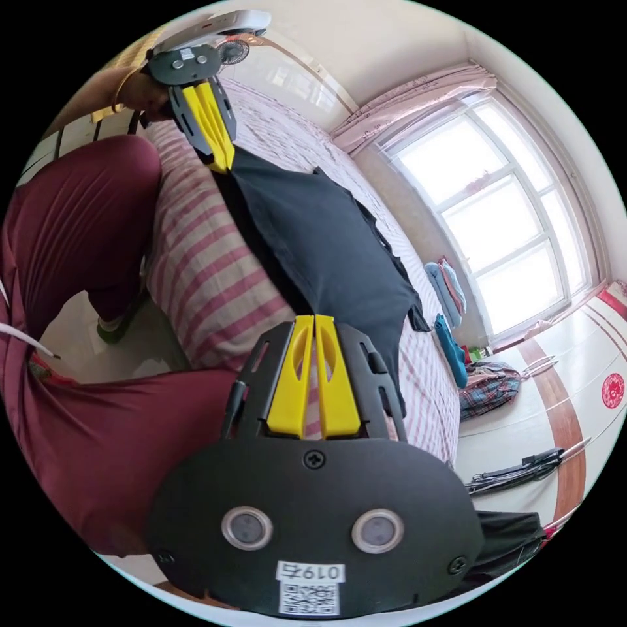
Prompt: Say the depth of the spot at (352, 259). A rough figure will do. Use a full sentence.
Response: The distance from the camera to the spot at (352, 259) is 17 inches.

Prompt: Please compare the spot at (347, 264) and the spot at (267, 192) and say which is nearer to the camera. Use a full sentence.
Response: Of the spot at (267, 192) and the spot at (347, 264), the one nearer the lens is the spot at (267, 192).

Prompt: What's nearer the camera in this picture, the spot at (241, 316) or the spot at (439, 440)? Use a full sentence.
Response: From the camera's viewpoint, the closer of the spot at (241, 316) and the spot at (439, 440) is the spot at (241, 316).

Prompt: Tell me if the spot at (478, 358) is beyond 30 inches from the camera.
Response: Yes

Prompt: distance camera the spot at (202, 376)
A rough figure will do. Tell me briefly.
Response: The depth at the spot at (202, 376) is 6 inches.

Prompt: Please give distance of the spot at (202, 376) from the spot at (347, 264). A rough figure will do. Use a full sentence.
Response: A string stretched from the spot at (202, 376) to the spot at (347, 264) would measure 14 inches.

